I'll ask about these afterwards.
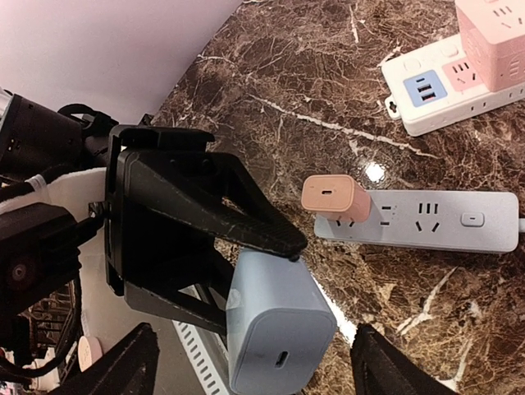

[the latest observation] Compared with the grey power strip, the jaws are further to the left in the image.
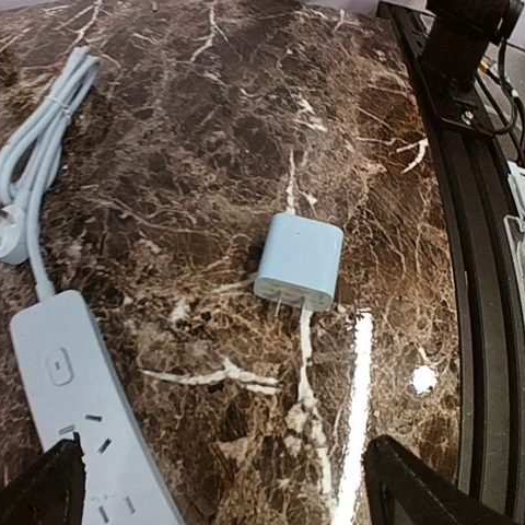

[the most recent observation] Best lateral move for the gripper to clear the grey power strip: right.
